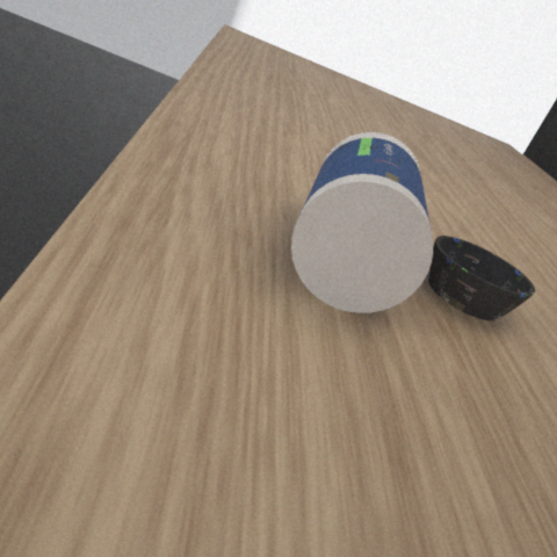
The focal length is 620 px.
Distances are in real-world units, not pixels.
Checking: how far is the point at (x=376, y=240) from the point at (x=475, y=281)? About 10 centimetres
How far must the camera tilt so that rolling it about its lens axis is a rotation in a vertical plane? About 25 deg
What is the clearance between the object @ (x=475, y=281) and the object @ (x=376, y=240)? About 2 centimetres
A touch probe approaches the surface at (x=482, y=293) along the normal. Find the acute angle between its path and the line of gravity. About 73 deg
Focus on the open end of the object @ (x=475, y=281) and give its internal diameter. About 6 centimetres
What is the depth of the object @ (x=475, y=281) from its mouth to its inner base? About 2 centimetres
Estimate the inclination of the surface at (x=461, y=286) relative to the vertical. About 18 deg
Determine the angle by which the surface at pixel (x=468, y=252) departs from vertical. About 15 deg
